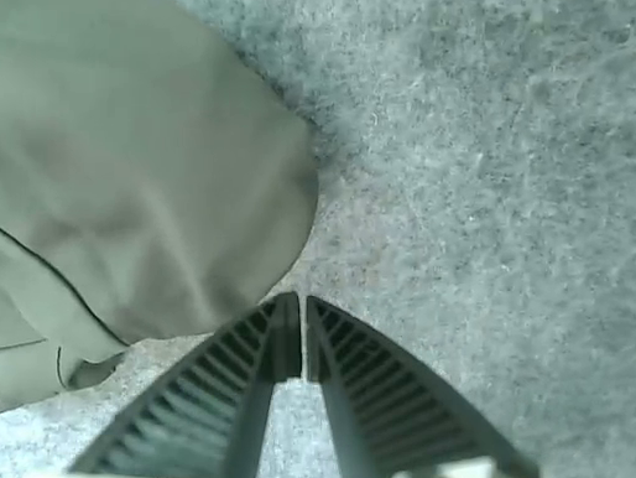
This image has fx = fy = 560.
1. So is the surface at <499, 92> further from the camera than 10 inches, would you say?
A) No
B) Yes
A)
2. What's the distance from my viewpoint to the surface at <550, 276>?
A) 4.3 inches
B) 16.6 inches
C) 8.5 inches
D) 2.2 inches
C)
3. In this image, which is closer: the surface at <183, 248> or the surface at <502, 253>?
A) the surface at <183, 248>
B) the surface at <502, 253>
A)
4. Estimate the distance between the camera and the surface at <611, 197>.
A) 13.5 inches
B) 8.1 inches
B)
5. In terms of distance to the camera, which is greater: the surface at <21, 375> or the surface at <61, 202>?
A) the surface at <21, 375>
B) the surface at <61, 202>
A)
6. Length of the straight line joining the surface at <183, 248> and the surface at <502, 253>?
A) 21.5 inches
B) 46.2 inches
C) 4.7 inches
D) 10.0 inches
C)
